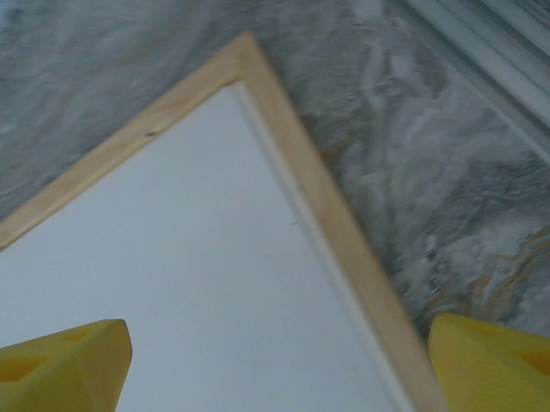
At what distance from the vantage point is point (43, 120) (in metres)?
0.255

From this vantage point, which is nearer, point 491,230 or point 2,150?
point 491,230

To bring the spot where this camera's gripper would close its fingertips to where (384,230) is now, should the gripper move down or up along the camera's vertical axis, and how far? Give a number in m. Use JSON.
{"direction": "up", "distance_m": 0.023}

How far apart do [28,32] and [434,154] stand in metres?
0.315

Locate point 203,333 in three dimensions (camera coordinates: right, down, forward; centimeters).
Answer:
(-4.3, 7.5, 19.8)

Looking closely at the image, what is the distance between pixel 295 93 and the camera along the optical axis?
187mm

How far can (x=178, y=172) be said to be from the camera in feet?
0.689

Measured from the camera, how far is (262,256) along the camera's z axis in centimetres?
18.8

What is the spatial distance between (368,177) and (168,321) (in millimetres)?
147

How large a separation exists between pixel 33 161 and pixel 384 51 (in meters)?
0.260

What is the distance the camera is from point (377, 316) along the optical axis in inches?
6.27

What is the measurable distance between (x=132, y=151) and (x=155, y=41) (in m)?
0.075

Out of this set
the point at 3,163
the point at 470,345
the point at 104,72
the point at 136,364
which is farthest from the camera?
the point at 3,163

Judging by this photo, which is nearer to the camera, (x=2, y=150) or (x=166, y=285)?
(x=166, y=285)

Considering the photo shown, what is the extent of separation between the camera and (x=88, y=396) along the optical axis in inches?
2.98

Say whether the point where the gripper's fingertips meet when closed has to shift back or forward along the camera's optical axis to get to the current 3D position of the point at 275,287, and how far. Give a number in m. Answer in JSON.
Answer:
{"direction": "forward", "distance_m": 0.091}

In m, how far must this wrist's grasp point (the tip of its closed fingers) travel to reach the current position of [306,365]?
0.098

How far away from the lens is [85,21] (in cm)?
24.5

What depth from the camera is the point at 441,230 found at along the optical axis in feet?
0.519

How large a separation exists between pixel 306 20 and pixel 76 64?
0.176m

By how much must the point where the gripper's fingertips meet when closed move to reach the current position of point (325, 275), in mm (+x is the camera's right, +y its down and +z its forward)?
(25, 1, 82)

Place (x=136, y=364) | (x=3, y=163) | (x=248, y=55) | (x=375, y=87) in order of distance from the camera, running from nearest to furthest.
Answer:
(x=375, y=87) → (x=248, y=55) → (x=136, y=364) → (x=3, y=163)

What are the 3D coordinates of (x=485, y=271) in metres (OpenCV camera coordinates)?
(0.095, 0.030, 0.151)

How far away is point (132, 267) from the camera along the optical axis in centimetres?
21.8

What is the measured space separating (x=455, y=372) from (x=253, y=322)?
12.2 cm

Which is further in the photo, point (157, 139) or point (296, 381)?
point (157, 139)

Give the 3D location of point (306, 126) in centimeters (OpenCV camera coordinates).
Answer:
(1.7, -4.4, 18.4)
